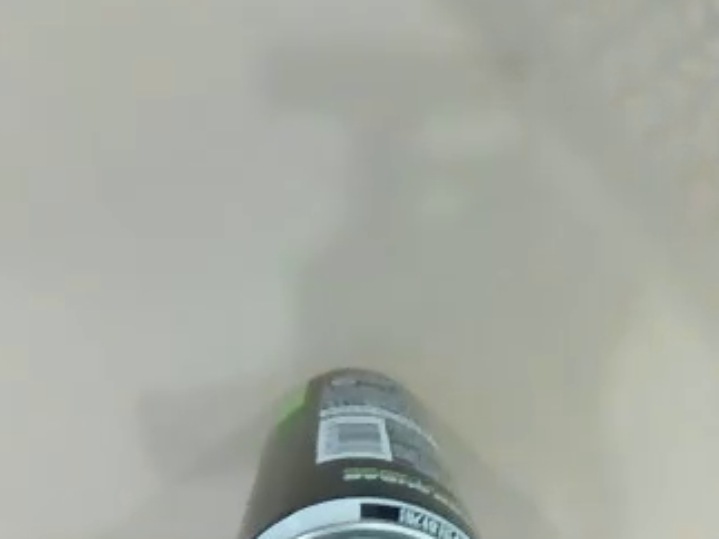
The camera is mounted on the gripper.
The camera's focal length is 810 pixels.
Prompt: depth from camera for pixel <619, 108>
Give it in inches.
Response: Approximately 10.3 inches

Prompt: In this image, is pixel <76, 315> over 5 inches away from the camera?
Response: Yep

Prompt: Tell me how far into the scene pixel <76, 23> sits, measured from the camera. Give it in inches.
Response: Approximately 10.0 inches

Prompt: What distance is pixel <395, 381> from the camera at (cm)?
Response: Approximately 26.7 centimetres

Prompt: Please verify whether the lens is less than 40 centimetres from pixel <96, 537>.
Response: Yep

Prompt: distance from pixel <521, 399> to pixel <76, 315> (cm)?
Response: Approximately 15.4 centimetres

